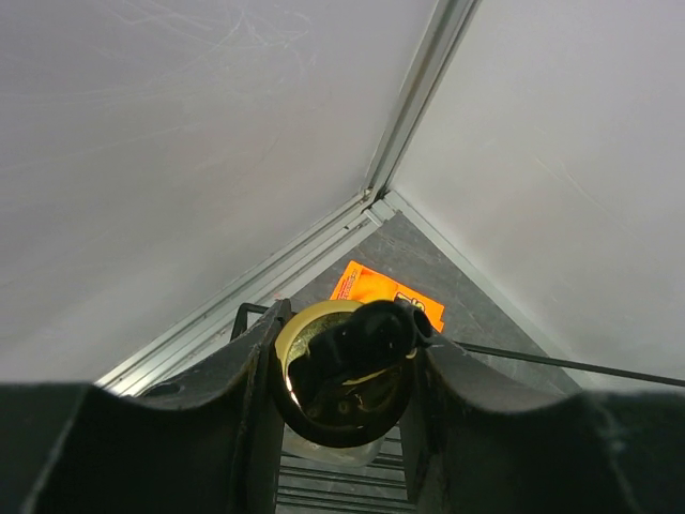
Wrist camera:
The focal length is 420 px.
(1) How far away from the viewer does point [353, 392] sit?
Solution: Estimated at 4 in.
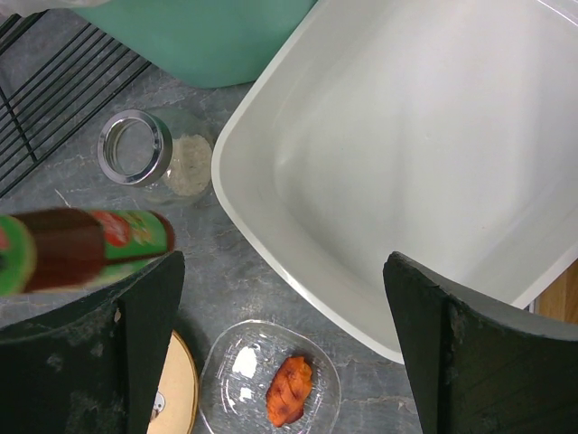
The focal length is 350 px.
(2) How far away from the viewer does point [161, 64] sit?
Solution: Estimated at 13 in.
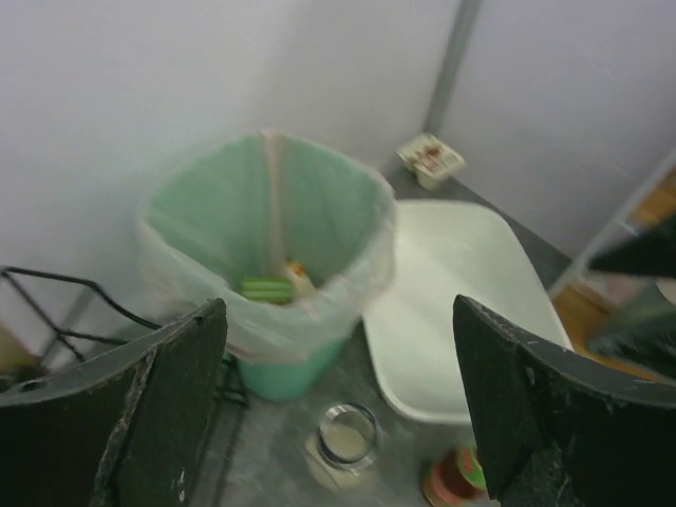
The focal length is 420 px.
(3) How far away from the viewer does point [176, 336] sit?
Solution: Estimated at 4 in.
